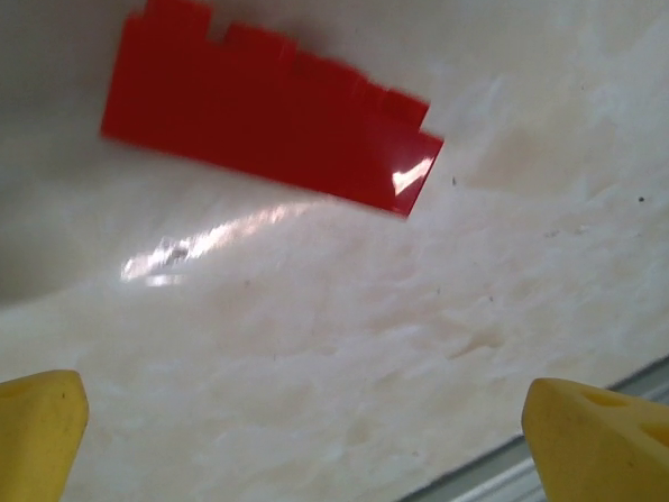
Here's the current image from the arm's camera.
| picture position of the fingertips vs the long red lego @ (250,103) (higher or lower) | lower |
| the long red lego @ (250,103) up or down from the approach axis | up |
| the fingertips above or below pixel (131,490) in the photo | above |
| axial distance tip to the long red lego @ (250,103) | 0.8 cm |
